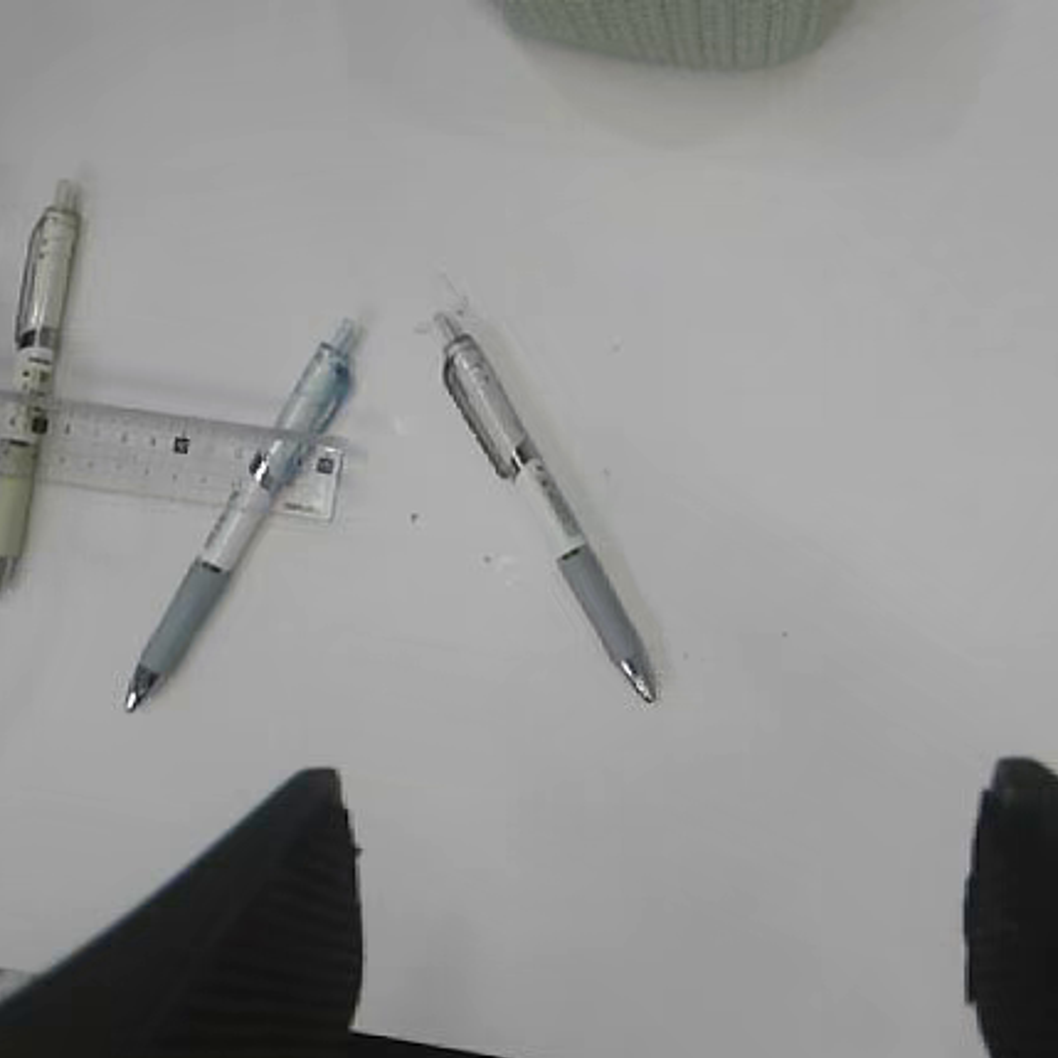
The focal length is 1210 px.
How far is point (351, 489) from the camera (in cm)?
41.7
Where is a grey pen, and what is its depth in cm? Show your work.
Position in the image: (474, 383)
Opposite edges: (435, 318), (654, 701)
Size in the image = sqrt((654 - 435)^2 + (701 - 318)^2) = 441 px
Physical size: about 15.2 cm
Distance = focal length * physical size / size in the image = 1210 * 15.2 / 441 = 41.7 cm
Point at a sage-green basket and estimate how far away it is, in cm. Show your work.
Position in the image: (709, 35)
Opposite edges: (533, 34), (827, 34)
Size in the image = 827 - 533 = 294 px
Physical size: about 9.9 cm
Distance = focal length * physical size / size in the image = 1210 * 9.9 / 294 = 40.7 cm
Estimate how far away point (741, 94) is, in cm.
41.9
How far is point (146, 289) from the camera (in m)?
0.431
